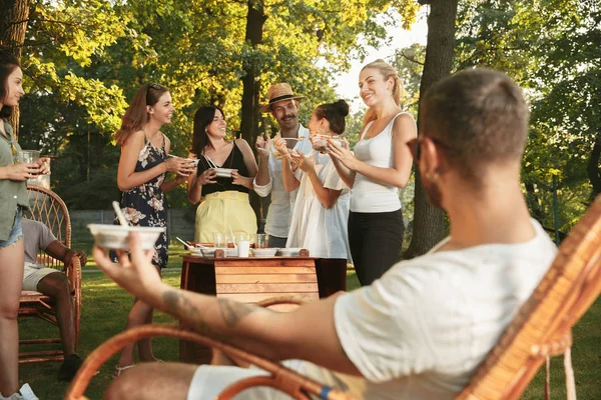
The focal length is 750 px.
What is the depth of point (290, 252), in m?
4.86
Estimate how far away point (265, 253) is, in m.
4.81
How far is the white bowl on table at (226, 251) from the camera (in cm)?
486.7
